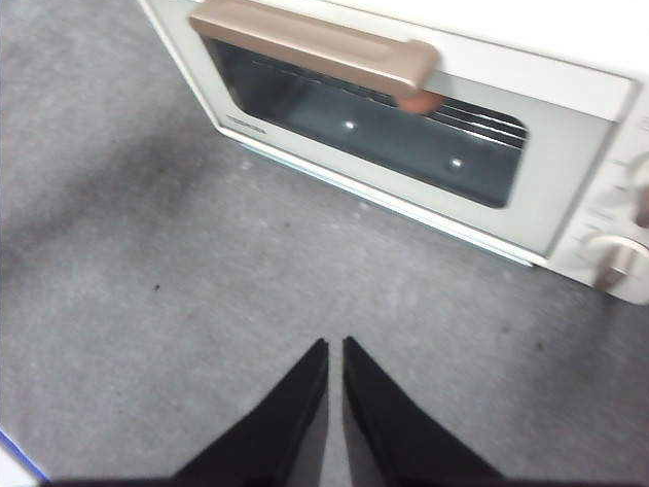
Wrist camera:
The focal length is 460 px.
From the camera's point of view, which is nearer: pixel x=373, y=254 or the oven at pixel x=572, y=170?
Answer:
Checking pixel x=373, y=254 against the oven at pixel x=572, y=170, the one with less depth is the oven at pixel x=572, y=170.
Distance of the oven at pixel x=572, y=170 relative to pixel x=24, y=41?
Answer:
The actual distance between pixel x=24, y=41 and the oven at pixel x=572, y=170 is close to 65.7 cm.
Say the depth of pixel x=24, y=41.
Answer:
The camera's distance to pixel x=24, y=41 comes out to 59.1 cm.
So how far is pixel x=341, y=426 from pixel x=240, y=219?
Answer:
Between pixel x=341, y=426 and pixel x=240, y=219, the distance is 19.5 cm.
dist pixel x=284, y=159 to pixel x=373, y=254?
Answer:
The Euclidean distance from pixel x=284, y=159 to pixel x=373, y=254 measures 11.8 cm.
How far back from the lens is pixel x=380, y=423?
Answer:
In camera coordinates, pixel x=380, y=423 has a depth of 7.9 cm.
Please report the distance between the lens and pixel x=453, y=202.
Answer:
From the lens, pixel x=453, y=202 is about 32.1 cm away.
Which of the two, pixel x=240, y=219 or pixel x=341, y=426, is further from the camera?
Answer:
Looking at pixel x=240, y=219 and pixel x=341, y=426, the one further back is pixel x=240, y=219.
